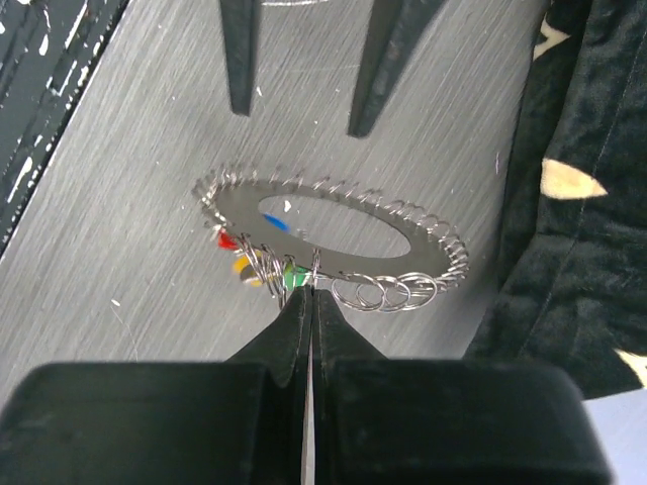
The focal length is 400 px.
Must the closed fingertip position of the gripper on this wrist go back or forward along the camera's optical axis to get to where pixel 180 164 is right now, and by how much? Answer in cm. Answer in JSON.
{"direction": "forward", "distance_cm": 19.8}

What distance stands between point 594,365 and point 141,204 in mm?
417

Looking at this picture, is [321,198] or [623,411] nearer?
[321,198]

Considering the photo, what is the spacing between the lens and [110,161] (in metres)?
0.331

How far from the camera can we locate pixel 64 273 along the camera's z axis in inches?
13.74

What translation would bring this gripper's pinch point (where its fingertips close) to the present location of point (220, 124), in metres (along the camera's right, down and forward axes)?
(-0.083, -0.125, 0.197)

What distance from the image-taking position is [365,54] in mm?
128

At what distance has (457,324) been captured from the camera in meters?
0.503

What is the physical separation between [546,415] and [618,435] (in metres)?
0.675

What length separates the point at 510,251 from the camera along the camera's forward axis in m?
0.430

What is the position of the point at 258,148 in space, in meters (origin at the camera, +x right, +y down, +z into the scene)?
(-0.054, -0.090, 0.362)

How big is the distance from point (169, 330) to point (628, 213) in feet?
1.388

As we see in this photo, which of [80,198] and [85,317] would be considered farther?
[85,317]

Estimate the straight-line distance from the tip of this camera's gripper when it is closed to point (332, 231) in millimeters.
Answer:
264

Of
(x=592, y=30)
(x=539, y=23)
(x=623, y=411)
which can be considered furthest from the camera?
(x=623, y=411)

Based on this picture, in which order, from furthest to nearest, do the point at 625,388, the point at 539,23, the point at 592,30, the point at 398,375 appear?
the point at 539,23 > the point at 625,388 > the point at 592,30 > the point at 398,375

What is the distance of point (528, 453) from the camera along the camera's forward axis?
0.030m

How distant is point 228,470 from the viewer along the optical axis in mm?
31

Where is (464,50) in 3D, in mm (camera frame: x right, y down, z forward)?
(144, -194, 387)

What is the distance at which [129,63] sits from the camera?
1.022 feet

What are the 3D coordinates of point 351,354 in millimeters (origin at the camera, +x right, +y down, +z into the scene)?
(7, 23, 84)

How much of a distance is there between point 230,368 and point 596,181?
38.5 cm

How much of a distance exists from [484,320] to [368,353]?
0.346 metres

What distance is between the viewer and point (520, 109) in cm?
42.7

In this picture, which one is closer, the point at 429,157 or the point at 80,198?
the point at 80,198

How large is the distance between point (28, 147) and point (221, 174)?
150mm

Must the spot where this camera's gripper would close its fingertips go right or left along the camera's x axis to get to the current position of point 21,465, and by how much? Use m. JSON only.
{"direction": "left", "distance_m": 0.020}
